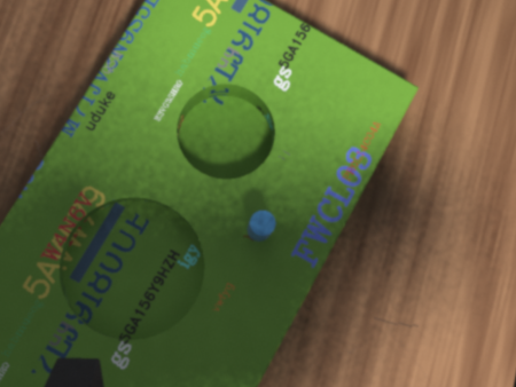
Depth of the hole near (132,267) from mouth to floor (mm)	5 millimetres
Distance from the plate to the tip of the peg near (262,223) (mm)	14 millimetres
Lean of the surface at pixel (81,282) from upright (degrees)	90°
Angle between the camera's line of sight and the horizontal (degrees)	80°
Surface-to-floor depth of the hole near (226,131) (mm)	12 millimetres
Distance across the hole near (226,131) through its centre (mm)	26 millimetres
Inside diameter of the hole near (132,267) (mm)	37 millimetres
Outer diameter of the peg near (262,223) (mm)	6 millimetres
